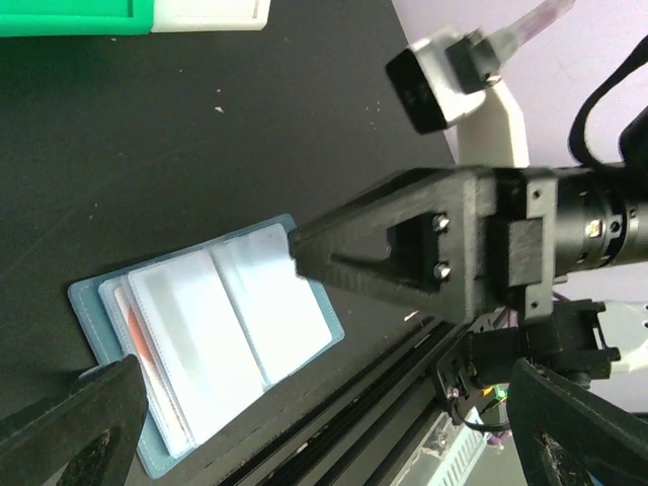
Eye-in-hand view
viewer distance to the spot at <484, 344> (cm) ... 45.8
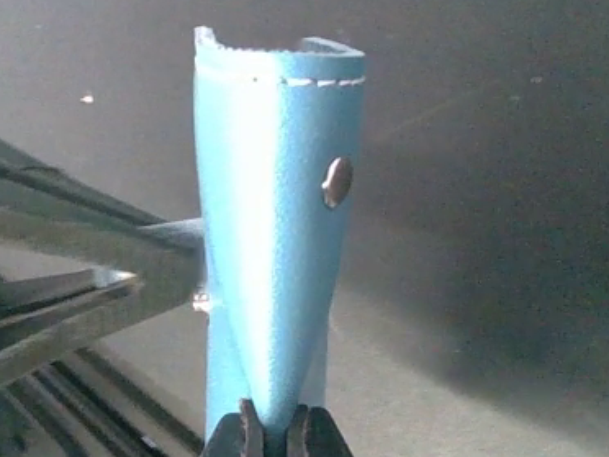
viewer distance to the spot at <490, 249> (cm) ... 20.0
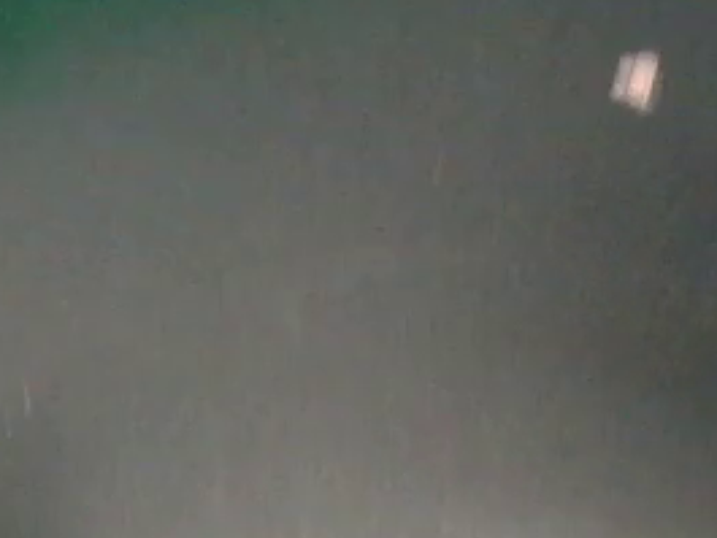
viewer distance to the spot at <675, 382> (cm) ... 15.4
